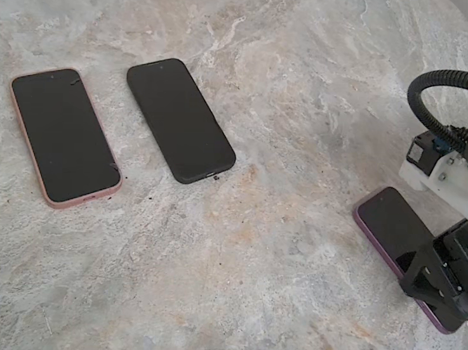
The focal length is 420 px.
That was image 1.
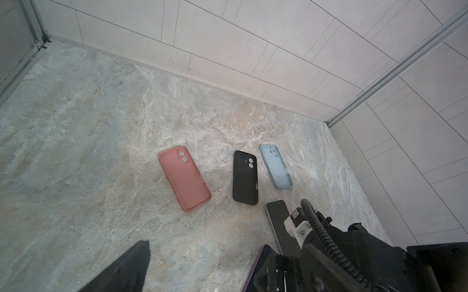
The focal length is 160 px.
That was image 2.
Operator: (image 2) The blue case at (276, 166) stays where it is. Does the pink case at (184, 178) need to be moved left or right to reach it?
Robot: right
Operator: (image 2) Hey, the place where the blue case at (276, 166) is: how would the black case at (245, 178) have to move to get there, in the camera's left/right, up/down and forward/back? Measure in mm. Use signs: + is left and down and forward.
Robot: -112, -25, 76
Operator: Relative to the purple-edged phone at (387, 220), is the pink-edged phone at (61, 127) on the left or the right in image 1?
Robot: left
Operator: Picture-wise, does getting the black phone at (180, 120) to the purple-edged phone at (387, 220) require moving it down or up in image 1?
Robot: down
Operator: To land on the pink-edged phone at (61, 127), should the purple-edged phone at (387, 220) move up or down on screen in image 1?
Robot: up
